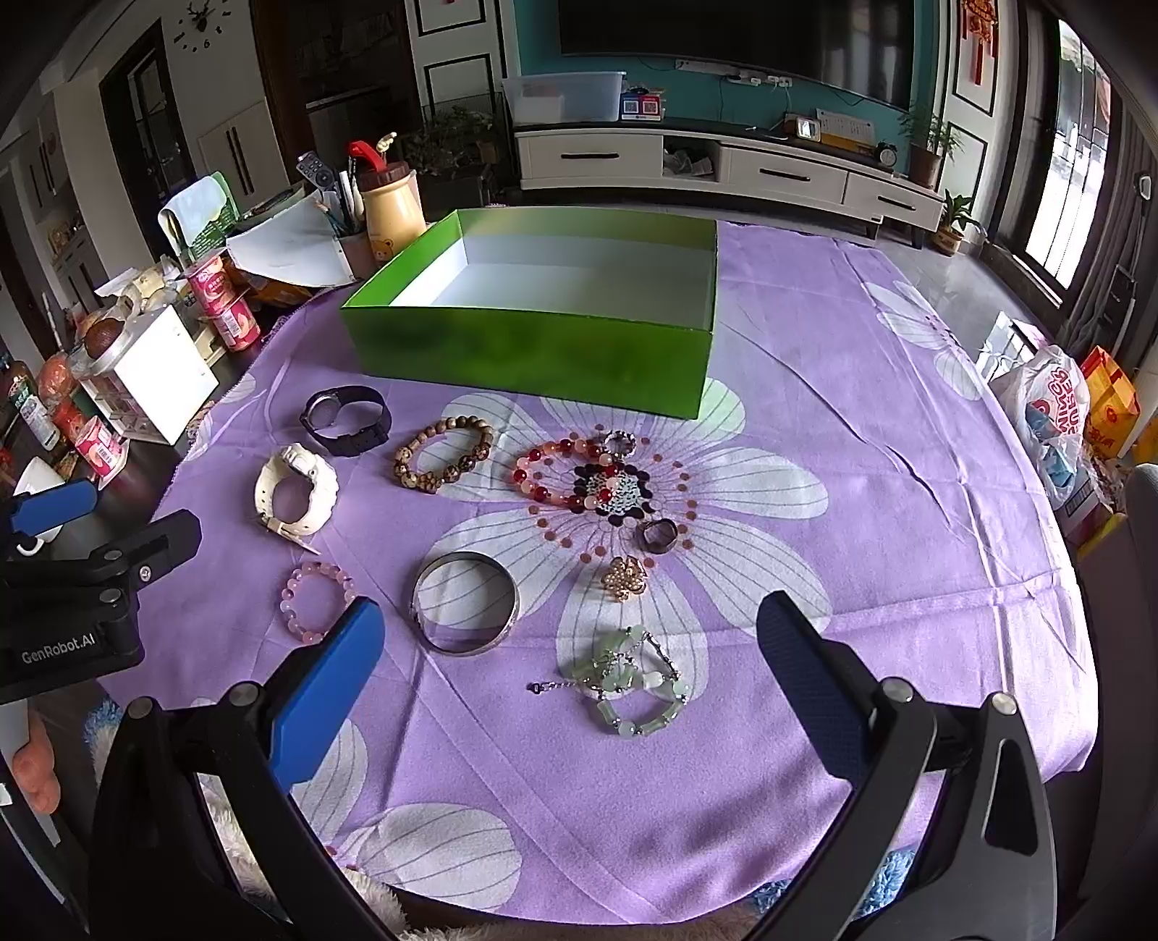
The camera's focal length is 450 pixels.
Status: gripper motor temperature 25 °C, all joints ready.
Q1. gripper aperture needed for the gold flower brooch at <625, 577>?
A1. Probably around 2.4 centimetres.

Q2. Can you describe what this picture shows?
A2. Bracelets, watches and other small accessories are spread on a purple floral tablecloth in front of an open green box, with black and blue gripper jaws in the foreground and a living room behind.

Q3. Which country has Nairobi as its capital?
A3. Nairobi is the capital of Kenya.

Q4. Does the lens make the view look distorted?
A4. Yes, the wide-angle lens makes straight edges curve, especially near the sides of the photo.

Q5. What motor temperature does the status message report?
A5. 25 °C

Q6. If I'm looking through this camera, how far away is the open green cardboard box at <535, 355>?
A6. 29.0 centimetres from the camera.

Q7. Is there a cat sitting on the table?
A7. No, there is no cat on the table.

